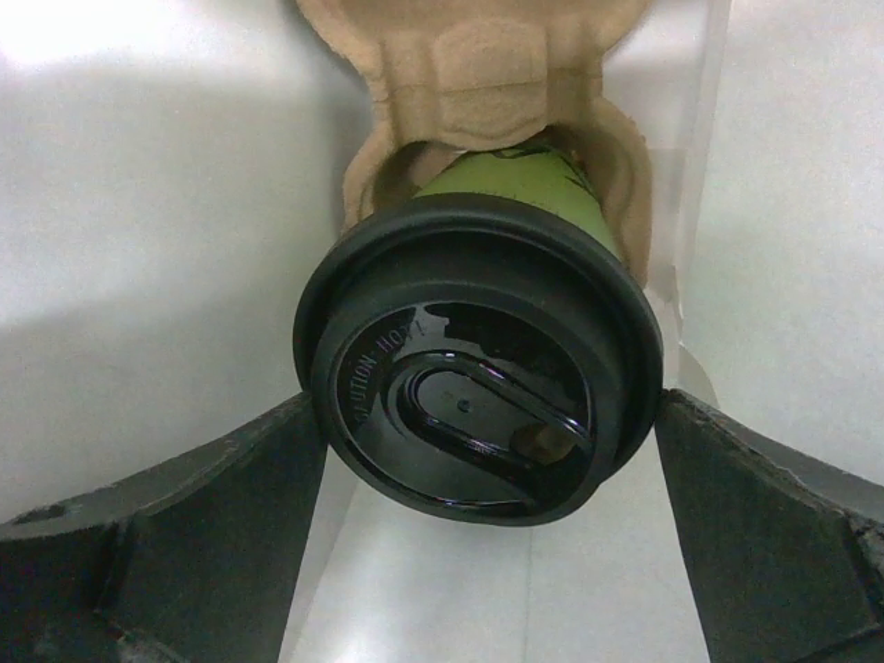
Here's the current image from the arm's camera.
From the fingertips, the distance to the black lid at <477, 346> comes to 2.8 cm.
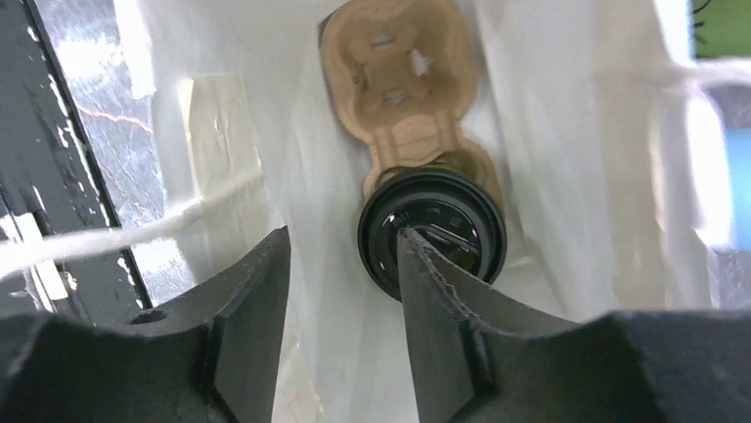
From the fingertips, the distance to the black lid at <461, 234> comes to 11.0 cm.
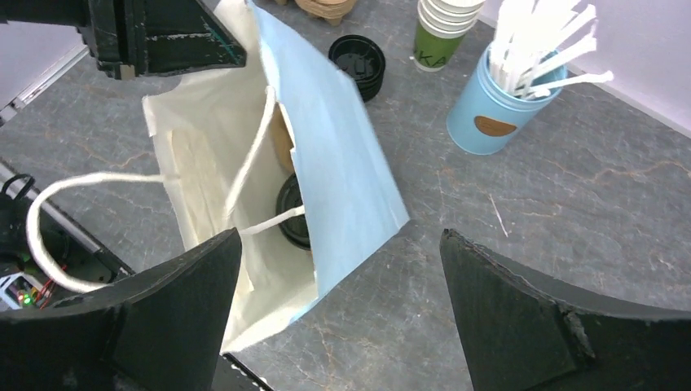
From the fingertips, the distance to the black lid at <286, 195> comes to 25.2 cm.
